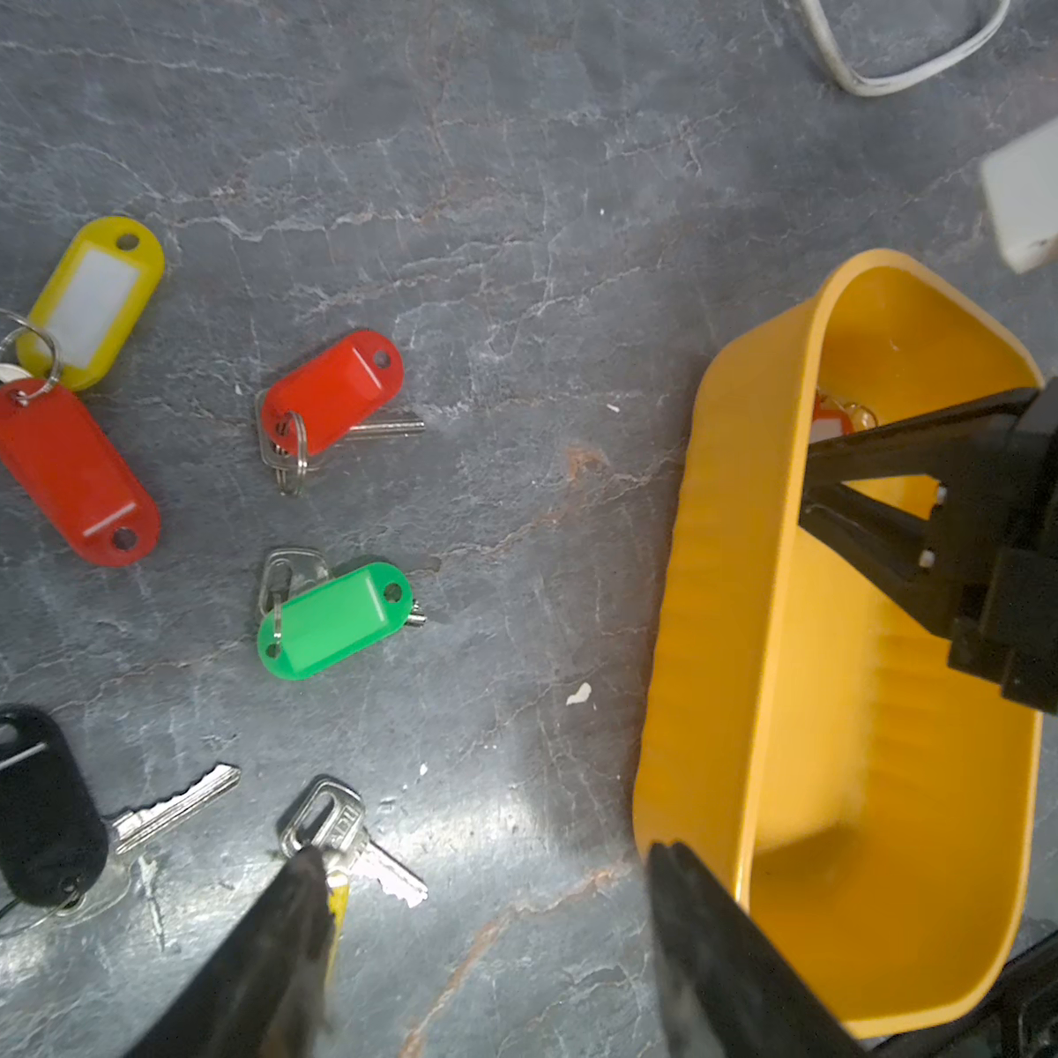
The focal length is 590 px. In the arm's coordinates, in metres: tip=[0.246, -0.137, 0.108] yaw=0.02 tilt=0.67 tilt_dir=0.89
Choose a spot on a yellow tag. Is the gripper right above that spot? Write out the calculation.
Yellow tag: at (103, 280)
Going straight down, the gripper lands at: (341, 714)
Error right in the image ≈ -0.064 m
Error up in the image ≈ 0.114 m
Image right, in the arm's axes = (cos(yaw), sin(yaw)) = (cos(0.02), sin(0.02)) = (1.000, 0.020)
Image up, in the arm's axes = (-sin(yaw), cos(yaw)) = (-0.020, 1.000)
Move = error right * image right + error up * image up = -0.064 * (1.000, 0.020) + 0.114 * (-0.020, 1.000) = (-0.066, 0.113) m
Goal = tip + move = (0.246, -0.137) + (-0.066, 0.113) = (0.180, -0.024) m
Length of the move = sqrt((-0.066)^2 + 0.113^2) = 0.131 m
Lined up (within 0.02 m)? 0.131 >= 0.02, so no
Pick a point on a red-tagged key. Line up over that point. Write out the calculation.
Red-tagged key: at (45, 435)
Going straight down, the gripper lands at: (341, 714)
Error right in the image ≈ -0.076 m
Error up in the image ≈ 0.075 m
Image right, in the arm's axes = (cos(yaw), sin(yaw)) = (cos(0.02), sin(0.02)) = (1.000, 0.020)
Image up, in the arm's axes = (-sin(yaw), cos(yaw)) = (-0.020, 1.000)
Move = error right * image right + error up * image up = -0.076 * (1.000, 0.020) + 0.075 * (-0.020, 1.000) = (-0.077, 0.073) m
Goal = tip + move = (0.246, -0.137) + (-0.077, 0.073) = (0.169, -0.064) m
Length of the move = sqrt((-0.077)^2 + 0.073^2) = 0.106 m
Lined up already (within 0.02 m)? 0.106 >= 0.02, so no
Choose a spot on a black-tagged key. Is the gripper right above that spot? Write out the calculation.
Black-tagged key: at (21, 780)
Going straight down, the gripper lands at: (341, 714)
Error right in the image ≈ -0.080 m
Error up in the image ≈ -0.005 m
Image right, in the arm's axes = (cos(yaw), sin(yaw)) = (cos(0.02), sin(0.02)) = (1.000, 0.020)
Image up, in the arm's axes = (-sin(yaw), cos(yaw)) = (-0.020, 1.000)
Move = error right * image right + error up * image up = -0.080 * (1.000, 0.020) + (-0.005) * (-0.020, 1.000) = (-0.080, -0.007) m
Goal = tip + move = (0.246, -0.137) + (-0.080, -0.007) = (0.166, -0.144) m
Length of the move = sqrt((-0.080)^2 + (-0.007)^2) = 0.080 m
Lined up (within 0.02 m)? 0.080 >= 0.02, so no
